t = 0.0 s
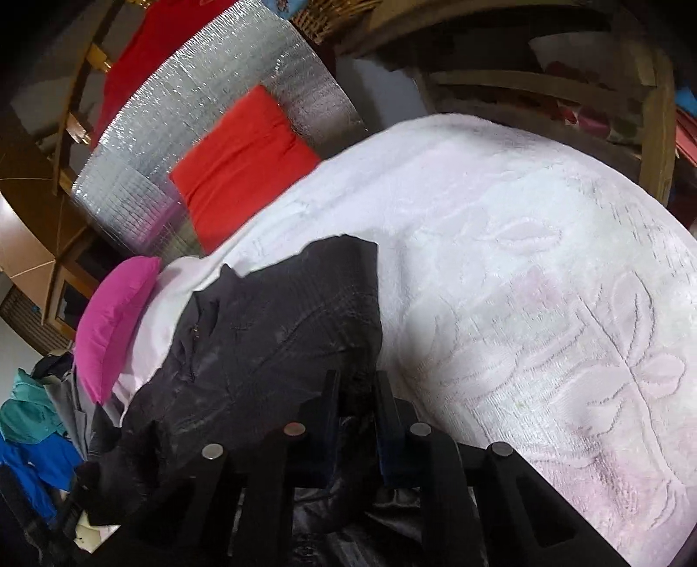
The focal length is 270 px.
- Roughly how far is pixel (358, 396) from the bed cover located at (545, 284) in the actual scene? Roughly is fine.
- My estimate is 139 mm.
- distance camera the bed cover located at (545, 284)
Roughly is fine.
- Roughly 144 mm.
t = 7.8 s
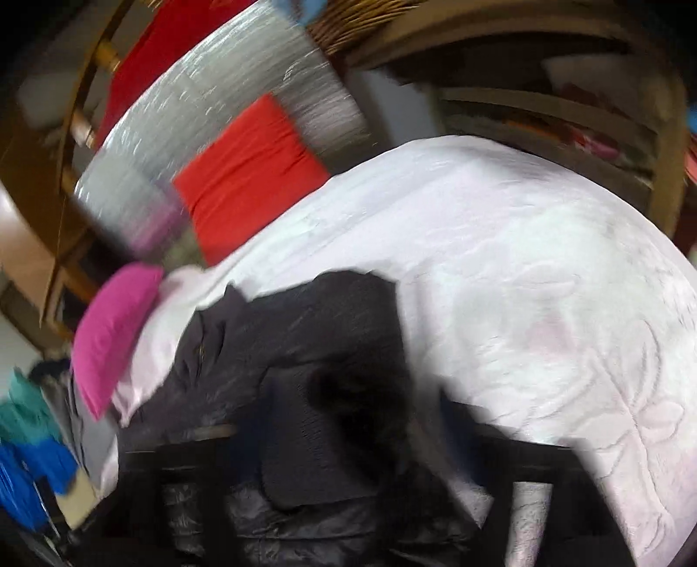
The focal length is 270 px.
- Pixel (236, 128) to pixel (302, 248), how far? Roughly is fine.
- 522 mm or so.
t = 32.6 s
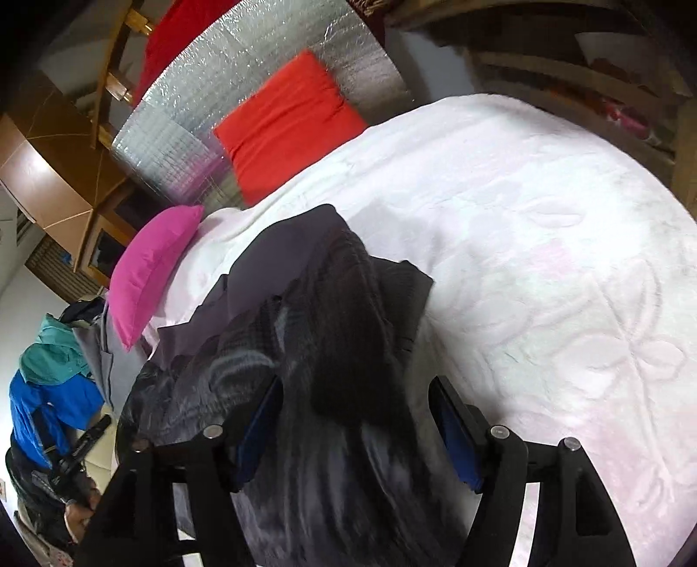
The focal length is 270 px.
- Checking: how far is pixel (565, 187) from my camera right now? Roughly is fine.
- Roughly 171 mm.
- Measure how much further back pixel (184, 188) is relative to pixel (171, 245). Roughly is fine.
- It's 330 mm farther away.
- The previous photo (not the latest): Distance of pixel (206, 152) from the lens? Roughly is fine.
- It's about 606 mm away.
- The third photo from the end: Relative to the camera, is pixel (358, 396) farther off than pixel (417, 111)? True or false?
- False.
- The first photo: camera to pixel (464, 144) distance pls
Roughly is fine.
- Close to 282 mm.
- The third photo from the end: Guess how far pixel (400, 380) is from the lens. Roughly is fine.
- Its depth is about 170 mm.
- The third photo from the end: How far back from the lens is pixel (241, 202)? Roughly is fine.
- I'd estimate 583 mm.
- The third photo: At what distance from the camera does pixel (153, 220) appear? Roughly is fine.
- Roughly 560 mm from the viewpoint.
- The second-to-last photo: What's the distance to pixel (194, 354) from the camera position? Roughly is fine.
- Around 331 mm.
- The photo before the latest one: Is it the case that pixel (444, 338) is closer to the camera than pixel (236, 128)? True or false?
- True.
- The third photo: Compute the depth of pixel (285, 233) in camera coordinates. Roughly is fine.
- 259 mm or so.
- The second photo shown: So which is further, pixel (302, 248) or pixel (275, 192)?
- I think pixel (275, 192).
